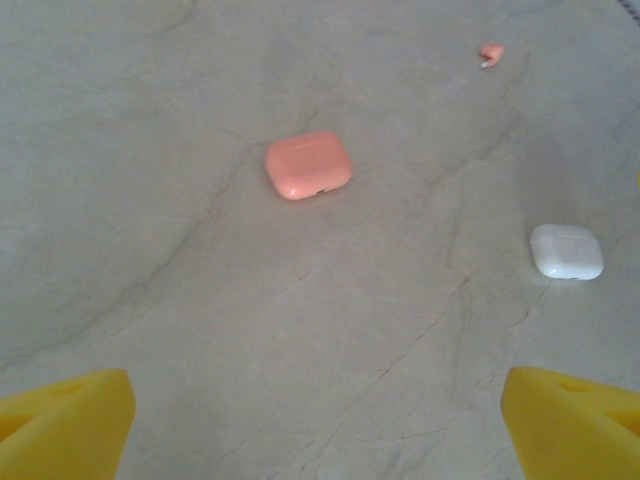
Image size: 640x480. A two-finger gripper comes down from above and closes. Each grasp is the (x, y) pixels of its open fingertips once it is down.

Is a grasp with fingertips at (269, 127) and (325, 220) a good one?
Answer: Yes

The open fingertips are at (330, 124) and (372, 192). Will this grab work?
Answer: No

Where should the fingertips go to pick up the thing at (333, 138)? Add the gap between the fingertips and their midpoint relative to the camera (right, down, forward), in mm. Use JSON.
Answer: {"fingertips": [[288, 134], [325, 208]], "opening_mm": 65, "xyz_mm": [-6, -52, 285]}

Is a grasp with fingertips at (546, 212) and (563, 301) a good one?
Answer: Yes

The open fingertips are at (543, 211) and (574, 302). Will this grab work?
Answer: Yes

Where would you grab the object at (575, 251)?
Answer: [[550, 221], [568, 292]]

